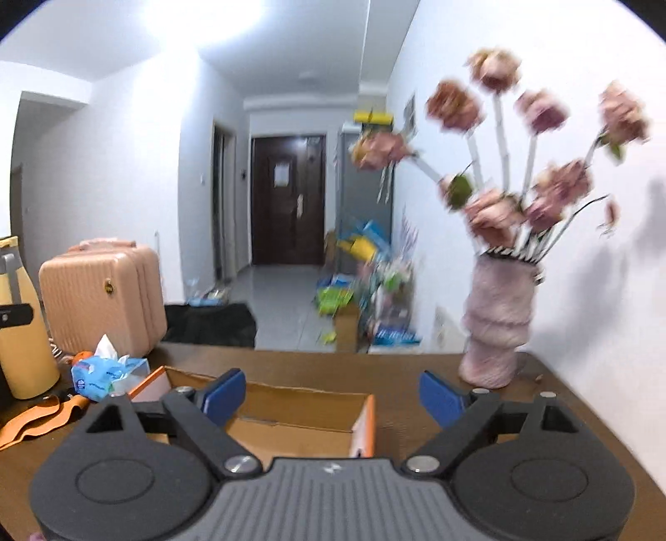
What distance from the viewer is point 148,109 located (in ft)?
7.063

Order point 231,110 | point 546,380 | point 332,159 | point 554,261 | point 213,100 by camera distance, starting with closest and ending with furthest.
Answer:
point 546,380 < point 554,261 < point 213,100 < point 231,110 < point 332,159

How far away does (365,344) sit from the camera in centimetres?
227.9

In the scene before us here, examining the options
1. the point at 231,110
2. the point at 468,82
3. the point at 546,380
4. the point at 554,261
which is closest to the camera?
the point at 546,380

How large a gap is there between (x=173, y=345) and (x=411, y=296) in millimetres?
1705

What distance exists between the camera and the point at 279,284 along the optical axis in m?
3.996

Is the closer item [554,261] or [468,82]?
[554,261]

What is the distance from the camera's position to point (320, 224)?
4692 millimetres

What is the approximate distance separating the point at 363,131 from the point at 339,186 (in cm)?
61.2

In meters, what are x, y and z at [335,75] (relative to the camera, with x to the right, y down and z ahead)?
(0.012, -2.775, 3.085)

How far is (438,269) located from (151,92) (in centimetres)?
301.8

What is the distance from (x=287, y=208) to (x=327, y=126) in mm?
1445

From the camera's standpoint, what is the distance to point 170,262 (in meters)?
2.606

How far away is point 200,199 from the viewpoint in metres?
2.930

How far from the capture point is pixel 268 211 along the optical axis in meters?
4.642

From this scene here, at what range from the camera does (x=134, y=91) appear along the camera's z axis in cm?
208.0

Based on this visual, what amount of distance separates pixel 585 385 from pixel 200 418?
0.665 m

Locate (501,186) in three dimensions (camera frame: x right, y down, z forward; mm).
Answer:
(525, -357, 822)

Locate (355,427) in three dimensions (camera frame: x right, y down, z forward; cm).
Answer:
(3.0, 17.8, 40.7)

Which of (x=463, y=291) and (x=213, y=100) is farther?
(x=213, y=100)

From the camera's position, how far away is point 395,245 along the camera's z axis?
2712 mm

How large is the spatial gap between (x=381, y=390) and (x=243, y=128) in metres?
4.615

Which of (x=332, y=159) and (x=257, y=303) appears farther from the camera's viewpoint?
(x=332, y=159)
